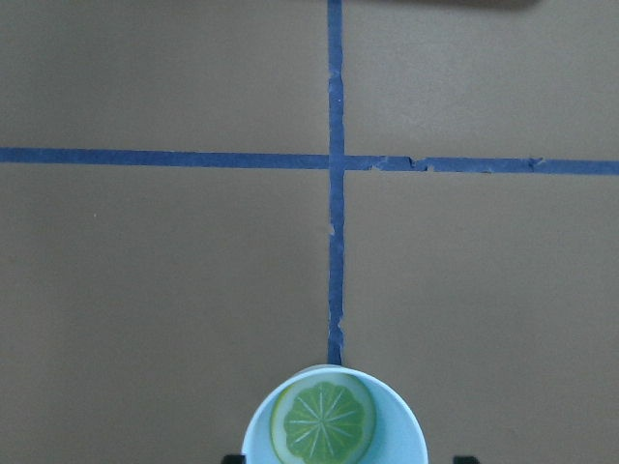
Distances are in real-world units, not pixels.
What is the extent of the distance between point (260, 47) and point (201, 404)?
0.228 metres

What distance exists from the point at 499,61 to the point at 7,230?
335 millimetres

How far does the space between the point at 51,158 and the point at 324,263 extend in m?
0.184

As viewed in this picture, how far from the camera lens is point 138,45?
294mm

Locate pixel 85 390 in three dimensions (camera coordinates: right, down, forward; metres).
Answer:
(-0.132, 0.094, 0.262)

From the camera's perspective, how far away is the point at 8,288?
0.883ft

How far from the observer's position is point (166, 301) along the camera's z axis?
27.1 centimetres

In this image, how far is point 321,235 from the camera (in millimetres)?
280

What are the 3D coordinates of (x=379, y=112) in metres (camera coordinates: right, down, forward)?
(0.045, -0.077, 0.293)

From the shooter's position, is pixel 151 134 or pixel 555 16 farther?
pixel 555 16

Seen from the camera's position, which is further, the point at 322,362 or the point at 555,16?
the point at 555,16

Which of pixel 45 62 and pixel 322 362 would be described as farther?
pixel 45 62

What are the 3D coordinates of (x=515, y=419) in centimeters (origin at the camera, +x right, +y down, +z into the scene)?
(12.3, 11.3, 26.8)

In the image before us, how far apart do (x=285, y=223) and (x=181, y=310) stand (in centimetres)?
8.3

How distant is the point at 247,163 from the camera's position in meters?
0.285

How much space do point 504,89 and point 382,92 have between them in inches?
3.23

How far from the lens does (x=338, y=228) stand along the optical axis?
28.1 cm

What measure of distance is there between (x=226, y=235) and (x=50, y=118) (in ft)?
0.447

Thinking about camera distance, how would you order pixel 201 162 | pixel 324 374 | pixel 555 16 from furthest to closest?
pixel 555 16, pixel 201 162, pixel 324 374

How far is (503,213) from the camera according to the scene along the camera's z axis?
286 millimetres

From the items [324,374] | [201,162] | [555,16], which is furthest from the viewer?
[555,16]

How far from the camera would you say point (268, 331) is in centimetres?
27.0

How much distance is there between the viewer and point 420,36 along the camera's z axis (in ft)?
0.991
